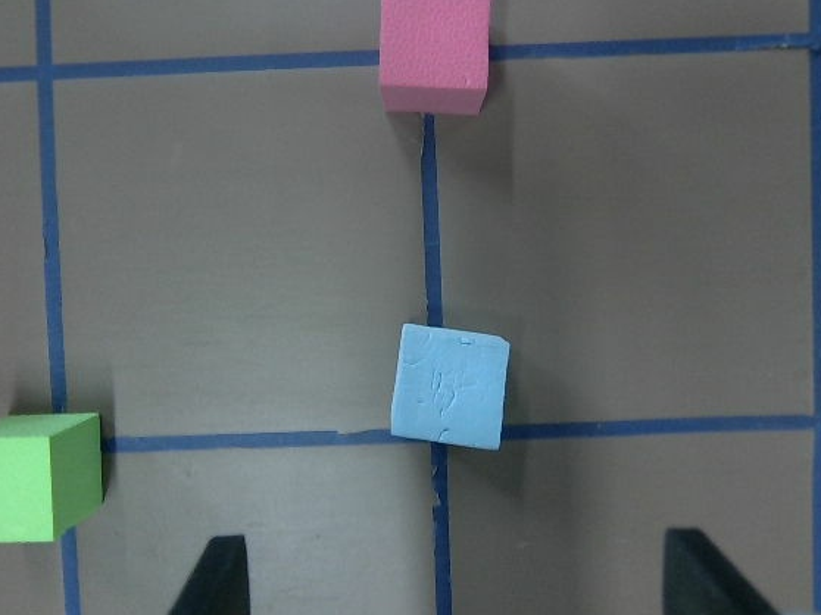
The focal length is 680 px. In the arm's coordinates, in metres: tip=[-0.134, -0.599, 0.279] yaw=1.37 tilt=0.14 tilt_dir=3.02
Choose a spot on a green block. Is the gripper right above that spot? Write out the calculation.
Green block: pixel (22, 473)
Where the gripper would land: (429, 416)
Gap right in the picture ≈ -0.223 m
Gap up in the picture ≈ -0.027 m
Picture right, in the arm's axes = (cos(yaw), sin(yaw)) = (cos(1.37), sin(1.37)) = (0.199, 0.980)
Picture up, in the arm's axes = (-sin(yaw), cos(yaw)) = (-0.980, 0.199)
Move = gap right × picture right + gap up × picture up = -0.223 × (0.199, 0.980) + (-0.027) × (-0.980, 0.199) = (-0.018, -0.224) m
Goal = tip + move = (-0.134, -0.599) + (-0.018, -0.224) = (-0.152, -0.823) m
Length of the move = √((-0.018)² + (-0.224)²) = 0.225 m
Lined up (within 0.02 m)? 0.225 ≥ 0.02, so no
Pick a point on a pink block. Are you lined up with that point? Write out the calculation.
Pink block: pixel (434, 16)
Where the gripper would land: (429, 416)
Gap right in the picture ≈ 0.007 m
Gap up in the picture ≈ 0.215 m
Picture right, in the arm's axes = (cos(yaw), sin(yaw)) = (cos(1.37), sin(1.37)) = (0.199, 0.980)
Picture up, in the arm's axes = (-sin(yaw), cos(yaw)) = (-0.980, 0.199)
Move = gap right × picture right + gap up × picture up = 0.007 × (0.199, 0.980) + 0.215 × (-0.980, 0.199) = (-0.209, 0.050) m
Goal = tip + move = (-0.134, -0.599) + (-0.209, 0.050) = (-0.343, -0.549) m
Length of the move = √((-0.209)² + 0.050²) = 0.215 m
Lined up (within 0.02 m)? 0.215 ≥ 0.02, so no
